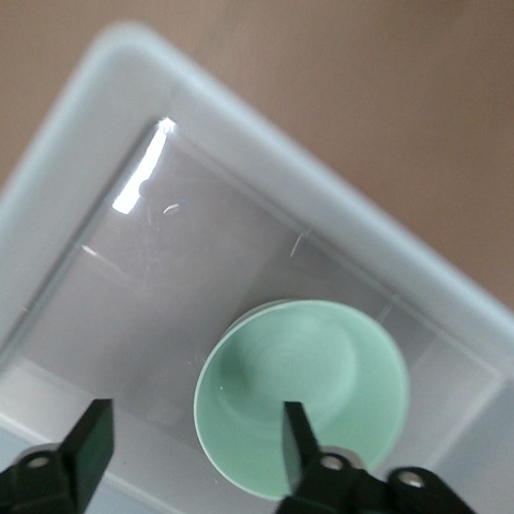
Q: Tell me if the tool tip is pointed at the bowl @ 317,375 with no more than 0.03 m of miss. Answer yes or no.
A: No
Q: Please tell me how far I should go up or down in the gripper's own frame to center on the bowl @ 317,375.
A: 0.023 m down
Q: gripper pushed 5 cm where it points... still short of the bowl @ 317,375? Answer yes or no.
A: Yes
